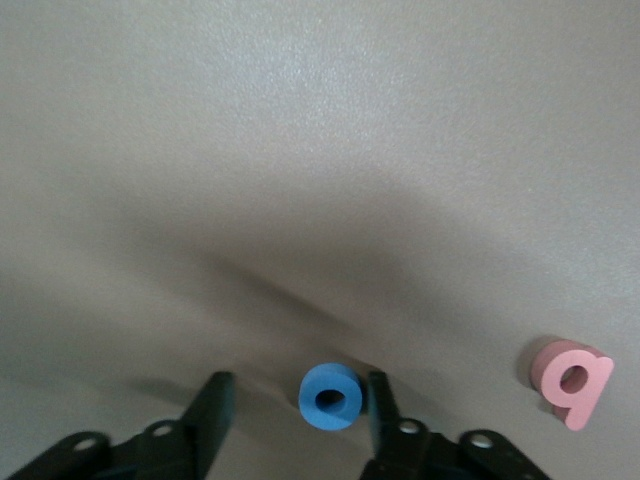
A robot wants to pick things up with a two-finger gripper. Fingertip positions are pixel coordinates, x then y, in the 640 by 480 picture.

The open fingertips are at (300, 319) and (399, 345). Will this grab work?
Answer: No

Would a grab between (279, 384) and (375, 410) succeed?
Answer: Yes

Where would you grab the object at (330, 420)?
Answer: [[272, 394], [388, 389]]

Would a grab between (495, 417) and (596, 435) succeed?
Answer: No

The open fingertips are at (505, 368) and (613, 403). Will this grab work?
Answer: Yes

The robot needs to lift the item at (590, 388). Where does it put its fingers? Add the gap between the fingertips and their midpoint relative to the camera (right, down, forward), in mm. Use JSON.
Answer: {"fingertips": [[505, 367], [617, 395]], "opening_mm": 48, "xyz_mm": [95, 55, 154]}

